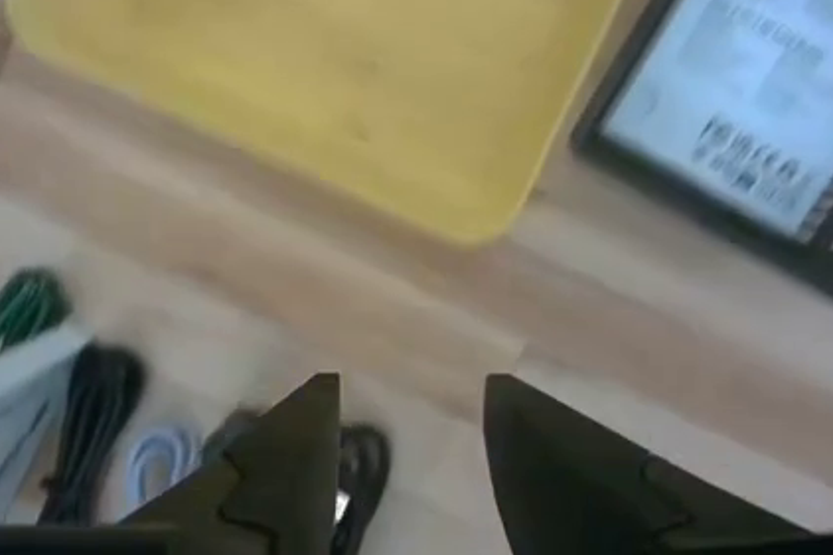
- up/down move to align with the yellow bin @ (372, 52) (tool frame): 2 inches up
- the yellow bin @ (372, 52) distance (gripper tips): 8 inches
